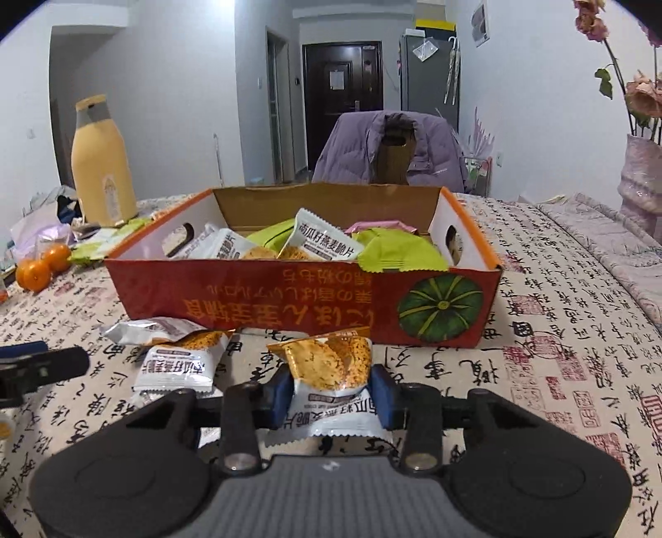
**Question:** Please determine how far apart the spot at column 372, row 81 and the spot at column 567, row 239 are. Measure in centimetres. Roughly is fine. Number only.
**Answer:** 456

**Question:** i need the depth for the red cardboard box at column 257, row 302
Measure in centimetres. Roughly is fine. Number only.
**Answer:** 22

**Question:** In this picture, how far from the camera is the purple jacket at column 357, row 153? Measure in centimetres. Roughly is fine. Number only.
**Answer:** 108

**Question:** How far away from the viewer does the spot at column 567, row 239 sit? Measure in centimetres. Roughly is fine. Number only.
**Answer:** 42

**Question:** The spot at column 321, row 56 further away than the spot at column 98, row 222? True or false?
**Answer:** True

